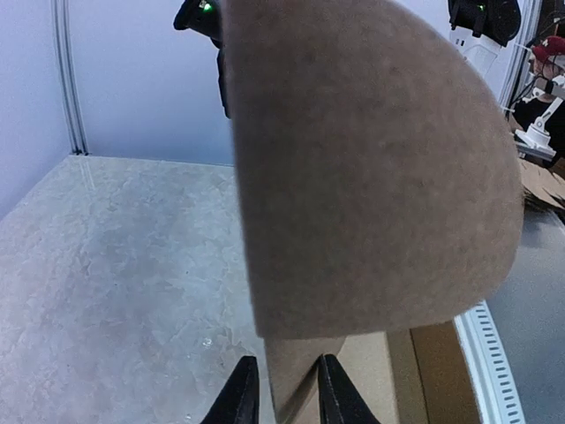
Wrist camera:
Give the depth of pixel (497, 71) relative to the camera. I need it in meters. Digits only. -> 0.524
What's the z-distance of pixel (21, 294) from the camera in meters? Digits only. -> 0.322
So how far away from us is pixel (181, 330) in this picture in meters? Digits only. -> 0.331
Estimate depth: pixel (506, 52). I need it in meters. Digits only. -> 0.496
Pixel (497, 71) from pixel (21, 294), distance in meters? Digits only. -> 0.963
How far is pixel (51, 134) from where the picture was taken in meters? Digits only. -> 0.573
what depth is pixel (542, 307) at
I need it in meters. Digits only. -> 0.379
